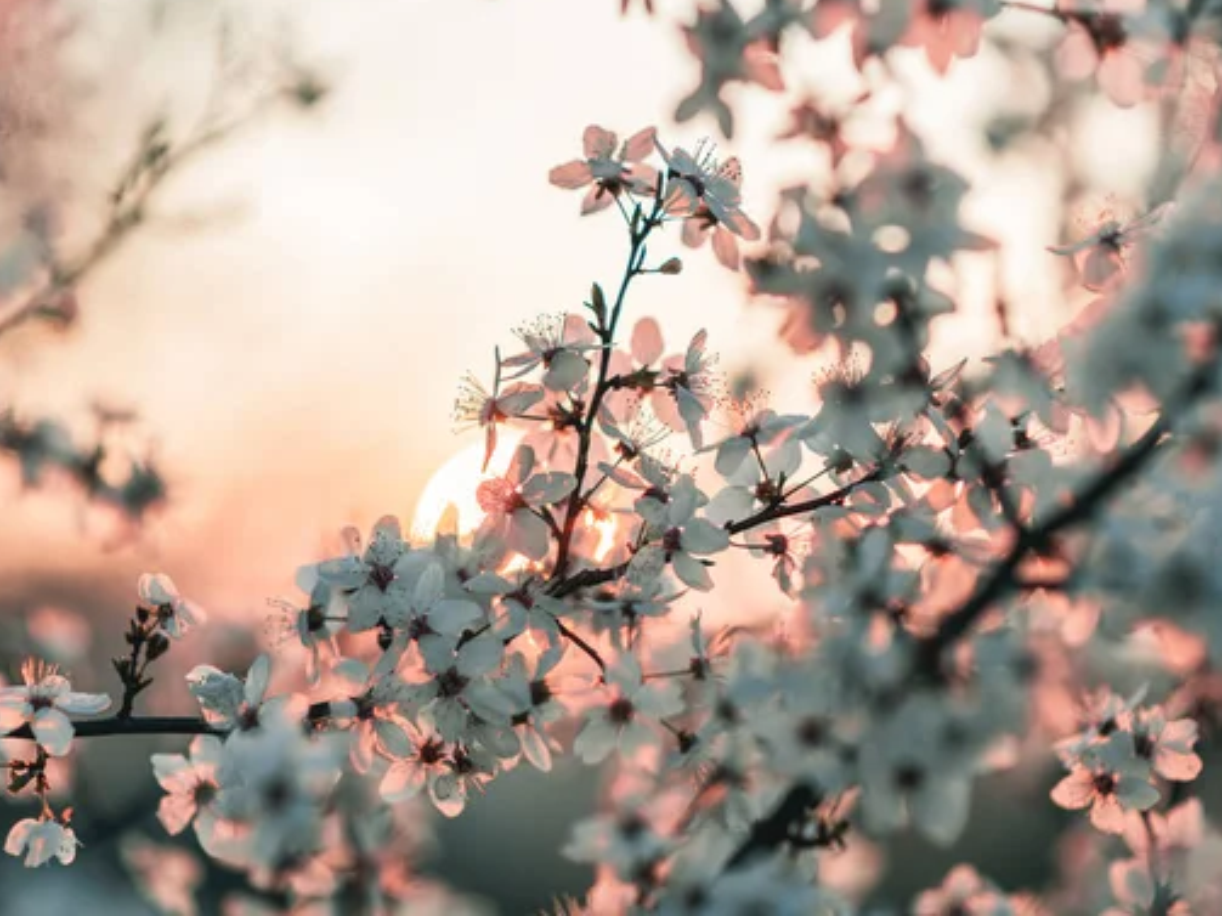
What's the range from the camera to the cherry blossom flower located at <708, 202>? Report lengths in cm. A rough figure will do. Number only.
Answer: 36
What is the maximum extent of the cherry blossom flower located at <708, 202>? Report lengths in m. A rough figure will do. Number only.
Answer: 0.02
